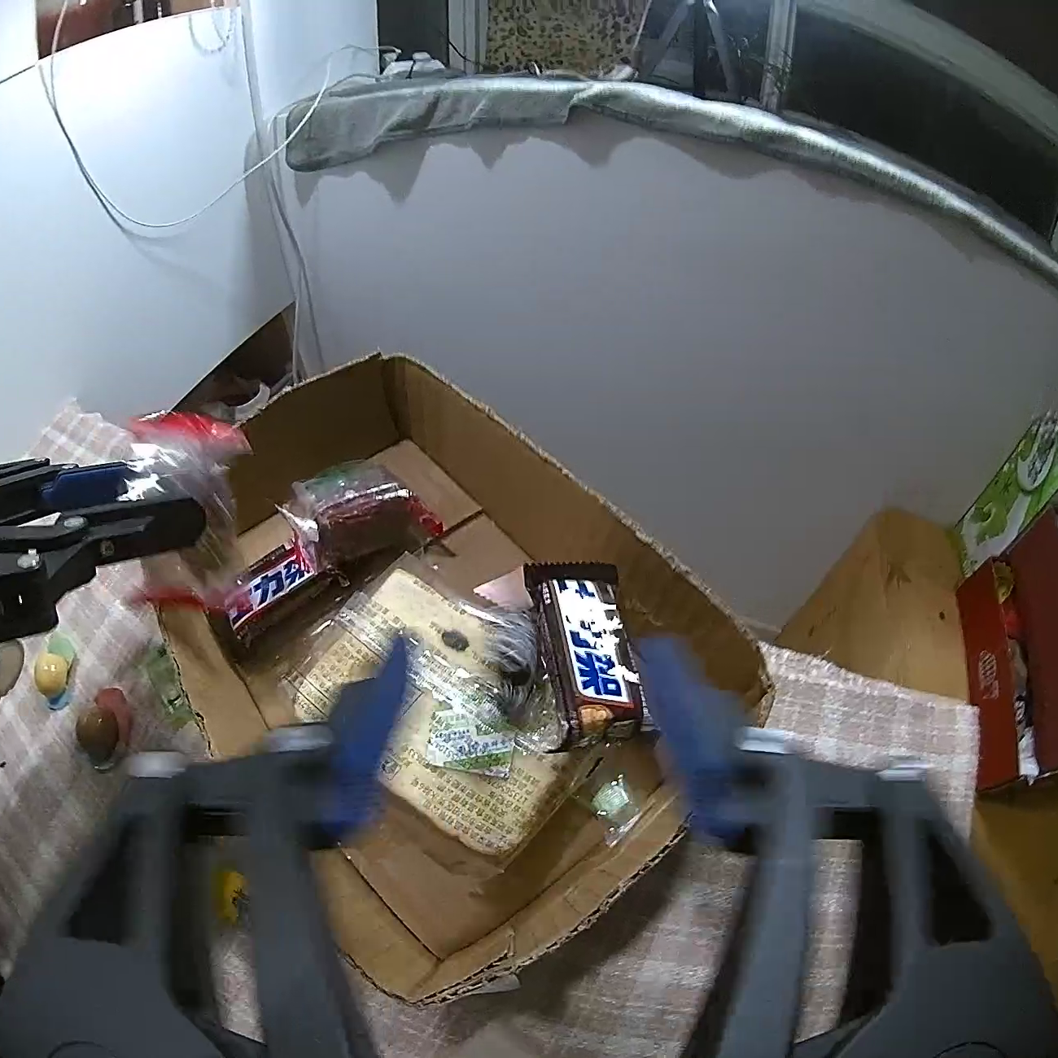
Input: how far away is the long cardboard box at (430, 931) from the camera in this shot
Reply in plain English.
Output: The distance from the camera to the long cardboard box at (430, 931) is 14.2 cm.
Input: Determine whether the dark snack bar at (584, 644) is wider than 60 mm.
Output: No
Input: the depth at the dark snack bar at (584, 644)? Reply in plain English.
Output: From the viewpoint of this photo, the dark snack bar at (584, 644) is 16.4 cm away.
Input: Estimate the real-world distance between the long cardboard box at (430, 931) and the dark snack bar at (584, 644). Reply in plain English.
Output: Measured point to point, the long cardboard box at (430, 931) and the dark snack bar at (584, 644) are 13.3 cm apart.
